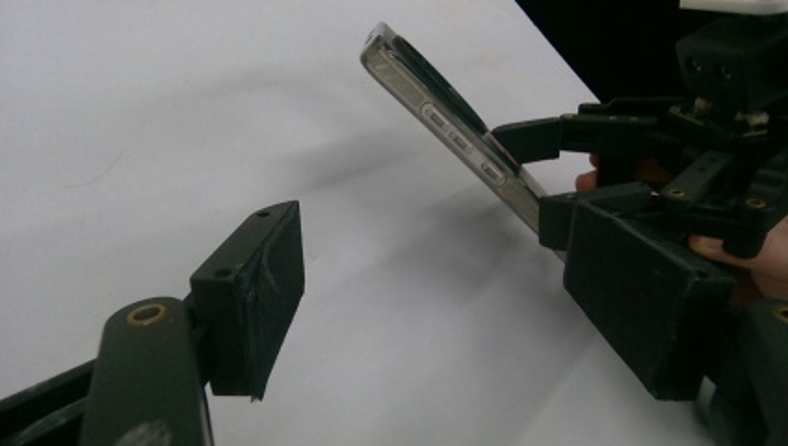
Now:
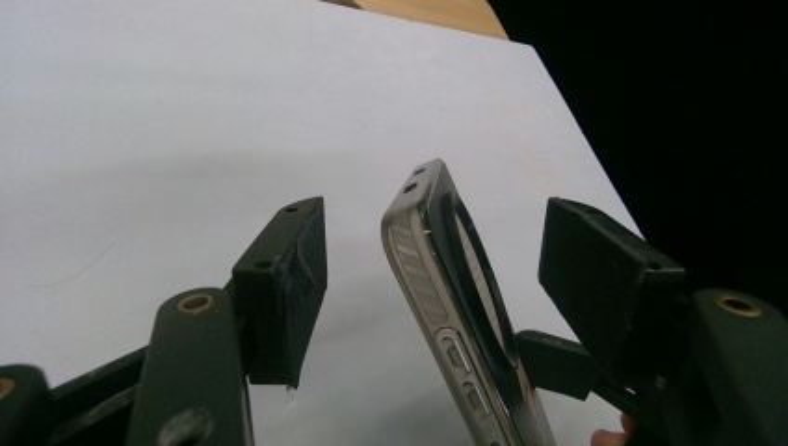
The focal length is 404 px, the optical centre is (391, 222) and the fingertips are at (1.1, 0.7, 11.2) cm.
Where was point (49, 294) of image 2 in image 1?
[82, 193]
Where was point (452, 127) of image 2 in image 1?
[409, 27]
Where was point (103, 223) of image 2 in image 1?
[112, 134]
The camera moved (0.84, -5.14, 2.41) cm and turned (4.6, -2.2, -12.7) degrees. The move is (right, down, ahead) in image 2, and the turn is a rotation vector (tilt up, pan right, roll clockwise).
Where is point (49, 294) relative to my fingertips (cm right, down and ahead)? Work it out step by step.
Same point in image 1: (82, 193)
Lens distortion: small
With the camera's turn undone = (82, 193) rotated by (-4.6, 2.2, 12.7) degrees = (118, 162)
Parallax in y = 162 - 294 = -132 px
Pixels from centre = 162 - 222 = -60 px
Depth = (focal length * move down - pixels from centre * move ahead) / parallax = (404 * (-5.14) - (-60) * 2.41) / (-132) = (-2076.56 - (-144.6)) / (-132) = -1931.96 / (-132) = 14.6 cm
Right of the camera: about -12.5 cm
Down from the camera: about 2.7 cm
From the fingertips = (right, down, depth) - fingertips = (-12.5, 2.7, 14.6) - (1.1, 0.7, 11.2) = (-13.6, 2.0, 3.4) cm
Would the fingertips close on that exact spot? no
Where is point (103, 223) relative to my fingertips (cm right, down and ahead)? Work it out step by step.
Same point in image 1: (112, 134)
Lens distortion: small
With the camera's turn undone = (112, 134) rotated by (-4.6, 2.2, 12.7) degrees = (161, 114)
Parallax in y = 114 - 223 = -109 px
Pixels from centre = 114 - 222 = -108 px
Depth = (focal length * move down - pixels from centre * move ahead) / parallax = (404 * (-5.14) - (-108) * 2.41) / (-109) = (-2076.56 - (-260.28)) / (-109) = -1816.28 / (-109) = 16.7 cm
Right of the camera: about -12.1 cm
Down from the camera: about 0.1 cm
From the fingertips = (right, down, depth) - fingertips = (-12.1, 0.1, 16.7) - (1.1, 0.7, 11.2) = (-13.2, -0.6, 5.5) cm
Would the fingertips close on that exact spot? no
